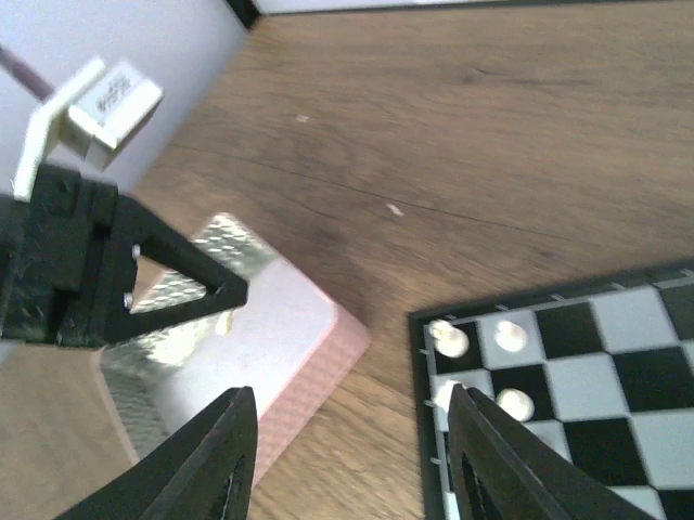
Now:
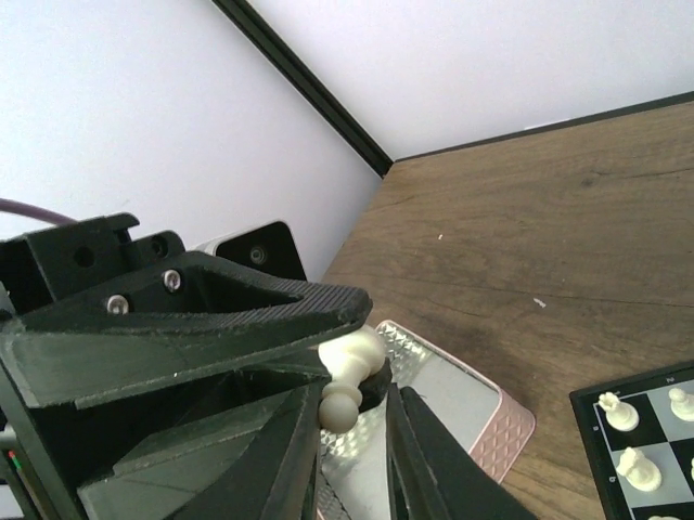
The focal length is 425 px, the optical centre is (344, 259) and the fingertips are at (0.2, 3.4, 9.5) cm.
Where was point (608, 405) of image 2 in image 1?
[442, 335]
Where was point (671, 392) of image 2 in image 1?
[502, 325]
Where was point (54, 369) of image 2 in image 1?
out of view
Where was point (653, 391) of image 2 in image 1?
[484, 319]
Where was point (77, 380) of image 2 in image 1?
out of view
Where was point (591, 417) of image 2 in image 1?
[424, 339]
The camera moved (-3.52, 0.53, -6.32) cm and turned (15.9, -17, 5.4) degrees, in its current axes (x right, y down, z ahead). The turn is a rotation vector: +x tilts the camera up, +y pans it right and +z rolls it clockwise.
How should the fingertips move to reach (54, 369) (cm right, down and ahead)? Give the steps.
Match in image 1: out of view, so can't triangulate
Depth by eye ≈ 9.6 cm
Right of the camera = (x - centre x) × depth / focal length = (54 - 344) × 9.6 / 425 = -6.6 cm
Down from the camera = (y - centre y) × depth / focal length = (369 - 259) × 9.6 / 425 = 2.5 cm
Offset = (right, down, depth) - fingertips = (-6.6, 2.5, 9.6) - (0.2, 3.4, 9.5) = (-6.8, -0.9, 0.1) cm
Would the fingertips close on that exact spot? no
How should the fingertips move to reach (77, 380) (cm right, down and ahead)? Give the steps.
Match in image 1: out of view, so can't triangulate
Depth by eye ≈ 9.7 cm
Right of the camera = (x - centre x) × depth / focal length = (77 - 344) × 9.7 / 425 = -6.1 cm
Down from the camera = (y - centre y) × depth / focal length = (380 - 259) × 9.7 / 425 = 2.8 cm
Offset = (right, down, depth) - fingertips = (-6.1, 2.8, 9.7) - (0.2, 3.4, 9.5) = (-6.3, -0.6, 0.2) cm
Would the fingertips close on that exact spot? no
